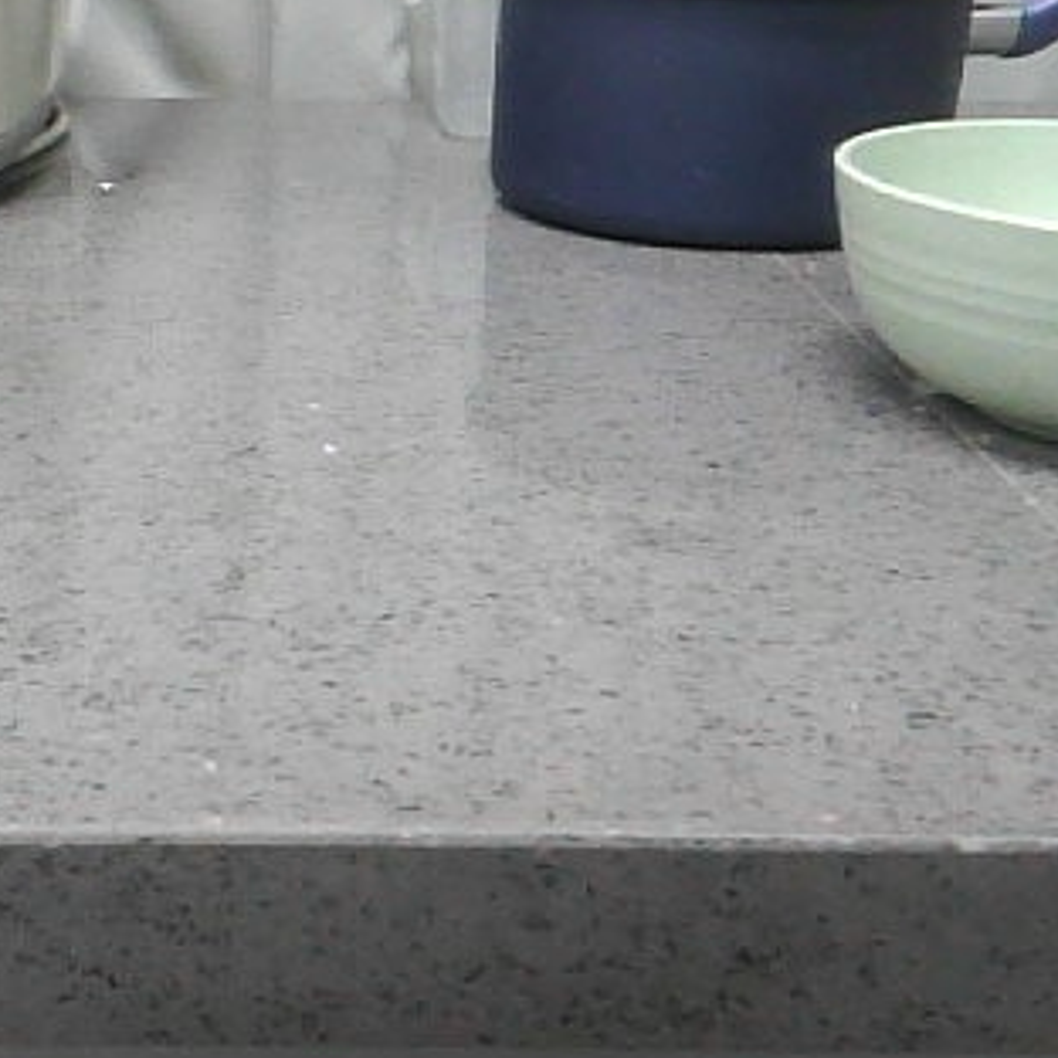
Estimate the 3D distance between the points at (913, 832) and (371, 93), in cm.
64.6
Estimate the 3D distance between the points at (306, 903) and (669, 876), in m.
0.054
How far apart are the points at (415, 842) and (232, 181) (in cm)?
69.4
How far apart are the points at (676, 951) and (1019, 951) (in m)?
0.051
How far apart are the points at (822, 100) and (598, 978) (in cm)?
36.5
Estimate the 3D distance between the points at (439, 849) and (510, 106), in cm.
39.3
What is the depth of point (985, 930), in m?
0.250
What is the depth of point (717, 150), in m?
0.532
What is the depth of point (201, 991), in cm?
25.5
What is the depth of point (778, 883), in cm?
24.7
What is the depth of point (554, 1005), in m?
0.255
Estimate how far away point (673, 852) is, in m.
0.244
